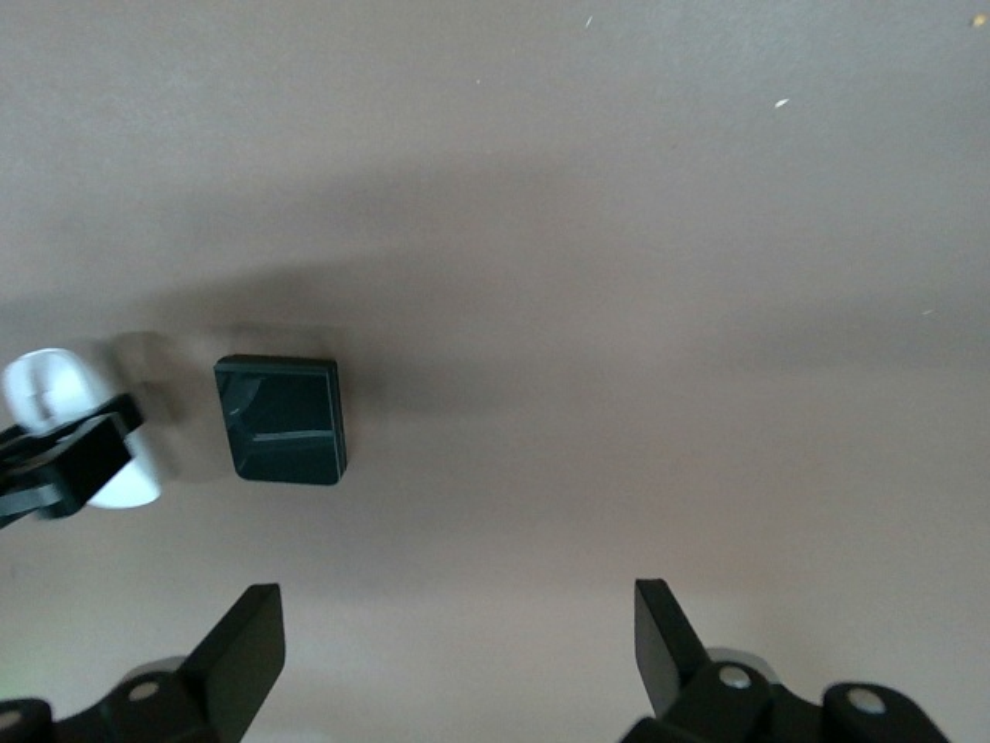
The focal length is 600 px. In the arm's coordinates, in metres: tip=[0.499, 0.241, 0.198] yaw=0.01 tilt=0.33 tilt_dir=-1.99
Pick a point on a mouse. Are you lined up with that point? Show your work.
Mouse: pixel (54, 407)
Where the gripper would land: (524, 338)
Offset right in the image ≈ -0.276 m
Offset up in the image ≈ -0.037 m
Image right, in the arm's axes = (cos(yaw), sin(yaw)) = (cos(0.01), sin(0.01)) = (1.000, 0.010)
Image up, in the arm's axes = (-sin(yaw), cos(yaw)) = (-0.010, 1.000)
Move = offset right × image right + offset up × image up = -0.276 × (1.000, 0.010) + (-0.037) × (-0.010, 1.000) = (-0.276, -0.040) m
Target = tip + move = (0.499, 0.241) + (-0.276, -0.040) = (0.223, 0.201) m
Length of the move = √((-0.276)² + (-0.040)²) = 0.279 m
Lined up (within 0.02 m)? 0.279 ≥ 0.02, so no
